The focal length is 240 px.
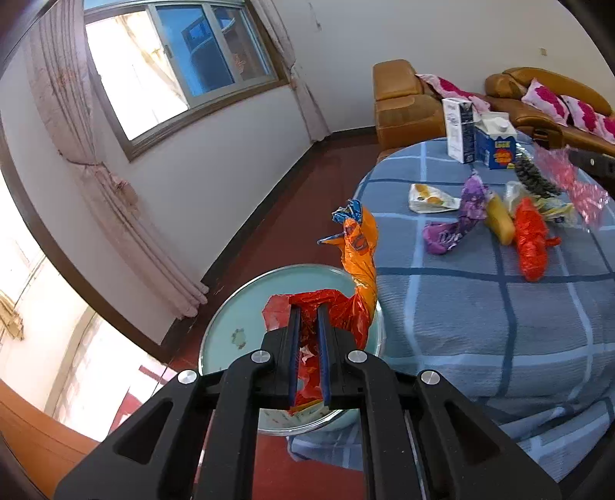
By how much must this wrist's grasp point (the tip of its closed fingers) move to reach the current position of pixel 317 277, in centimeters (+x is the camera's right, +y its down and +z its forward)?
(1.3, -0.2, 19.1)

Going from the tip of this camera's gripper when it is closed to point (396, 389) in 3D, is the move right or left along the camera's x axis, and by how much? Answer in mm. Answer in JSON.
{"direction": "right", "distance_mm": 27}

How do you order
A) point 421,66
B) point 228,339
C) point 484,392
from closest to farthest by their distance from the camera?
point 484,392
point 228,339
point 421,66

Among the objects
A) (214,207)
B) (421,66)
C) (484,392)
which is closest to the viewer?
(484,392)

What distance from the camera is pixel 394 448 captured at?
0.039 m

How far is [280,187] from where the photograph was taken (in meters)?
1.943

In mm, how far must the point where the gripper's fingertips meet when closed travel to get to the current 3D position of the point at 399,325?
132

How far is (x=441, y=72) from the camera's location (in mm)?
1622

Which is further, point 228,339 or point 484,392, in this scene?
point 228,339

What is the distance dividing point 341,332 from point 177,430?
7.3 centimetres

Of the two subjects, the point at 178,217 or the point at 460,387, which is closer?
the point at 460,387

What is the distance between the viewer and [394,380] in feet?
0.210

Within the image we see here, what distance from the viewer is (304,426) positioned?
0.168m

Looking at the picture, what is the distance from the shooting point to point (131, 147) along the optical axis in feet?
2.628

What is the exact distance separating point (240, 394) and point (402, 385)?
0.053 m

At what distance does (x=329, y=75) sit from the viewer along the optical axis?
78.86 inches

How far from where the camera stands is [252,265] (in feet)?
4.616

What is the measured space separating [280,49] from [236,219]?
1829 mm

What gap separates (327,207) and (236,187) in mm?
637

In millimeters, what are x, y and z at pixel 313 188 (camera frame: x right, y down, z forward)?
(48, -532, 1905)

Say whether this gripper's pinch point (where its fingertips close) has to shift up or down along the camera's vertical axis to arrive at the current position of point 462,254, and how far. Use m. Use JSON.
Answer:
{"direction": "up", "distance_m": 0.034}

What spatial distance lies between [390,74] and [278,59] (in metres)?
1.330

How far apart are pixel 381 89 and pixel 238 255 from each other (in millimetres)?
1403

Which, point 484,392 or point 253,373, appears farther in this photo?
point 484,392

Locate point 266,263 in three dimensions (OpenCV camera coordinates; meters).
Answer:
(-0.240, 0.060, 1.375)

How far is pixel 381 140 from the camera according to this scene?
1.095 meters

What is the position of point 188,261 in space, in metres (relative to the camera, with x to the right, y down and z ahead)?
(-0.649, 0.045, 1.181)
